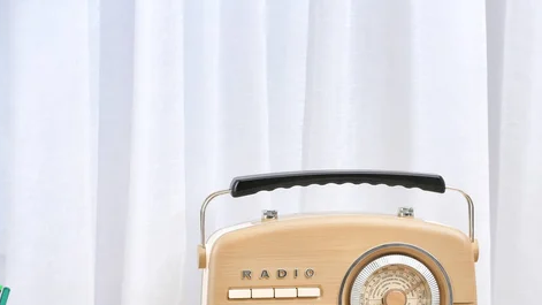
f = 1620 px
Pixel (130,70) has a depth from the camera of 68.9in.
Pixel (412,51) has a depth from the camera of 74.6in.
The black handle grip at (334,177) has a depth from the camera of 67.3in.
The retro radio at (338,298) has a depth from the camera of 65.6in.
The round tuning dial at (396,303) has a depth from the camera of 66.0in.
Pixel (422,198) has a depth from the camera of 75.5in.
